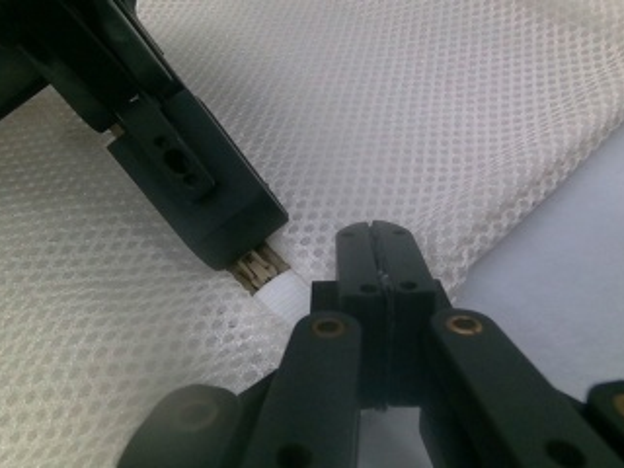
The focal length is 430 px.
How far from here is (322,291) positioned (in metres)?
0.081

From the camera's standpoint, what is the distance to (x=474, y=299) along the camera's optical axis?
0.351 feet

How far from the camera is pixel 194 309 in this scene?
95 mm

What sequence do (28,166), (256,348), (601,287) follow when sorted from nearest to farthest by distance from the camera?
(256,348)
(601,287)
(28,166)

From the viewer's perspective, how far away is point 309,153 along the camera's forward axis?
0.132 meters

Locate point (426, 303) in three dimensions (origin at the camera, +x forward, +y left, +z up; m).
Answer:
(0.072, -0.020, -0.012)

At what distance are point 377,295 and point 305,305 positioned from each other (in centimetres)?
2.4

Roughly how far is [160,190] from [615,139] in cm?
14.3

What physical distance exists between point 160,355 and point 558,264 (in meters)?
0.107

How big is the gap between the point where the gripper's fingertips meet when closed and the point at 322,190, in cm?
2.3

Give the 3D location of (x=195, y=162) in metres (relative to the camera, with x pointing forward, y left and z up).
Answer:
(0.089, 0.024, 0.015)

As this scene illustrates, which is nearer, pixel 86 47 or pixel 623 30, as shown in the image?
pixel 86 47

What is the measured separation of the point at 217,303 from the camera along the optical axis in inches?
3.72

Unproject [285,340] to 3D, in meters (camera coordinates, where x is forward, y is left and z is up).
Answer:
(0.088, 0.005, -0.022)

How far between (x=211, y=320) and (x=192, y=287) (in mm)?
10

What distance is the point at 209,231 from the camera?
9.4 cm

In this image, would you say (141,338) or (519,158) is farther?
(519,158)

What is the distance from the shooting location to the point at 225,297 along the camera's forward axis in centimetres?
9.5

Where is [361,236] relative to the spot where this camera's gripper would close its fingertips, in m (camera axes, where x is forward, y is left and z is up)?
(-0.020, 0.003, 0.006)

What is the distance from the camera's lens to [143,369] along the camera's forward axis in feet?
0.292

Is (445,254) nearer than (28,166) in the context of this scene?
Yes

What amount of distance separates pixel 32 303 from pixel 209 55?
0.122 m

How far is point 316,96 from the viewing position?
154 millimetres

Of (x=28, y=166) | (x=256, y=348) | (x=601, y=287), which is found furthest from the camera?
(x=28, y=166)

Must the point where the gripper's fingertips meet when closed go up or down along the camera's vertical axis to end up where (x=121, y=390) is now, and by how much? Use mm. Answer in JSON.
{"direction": "down", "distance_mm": 25}

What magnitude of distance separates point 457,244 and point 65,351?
0.292 feet

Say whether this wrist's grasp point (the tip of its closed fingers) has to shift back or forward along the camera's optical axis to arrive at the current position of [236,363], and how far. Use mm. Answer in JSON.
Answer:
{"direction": "back", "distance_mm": 24}
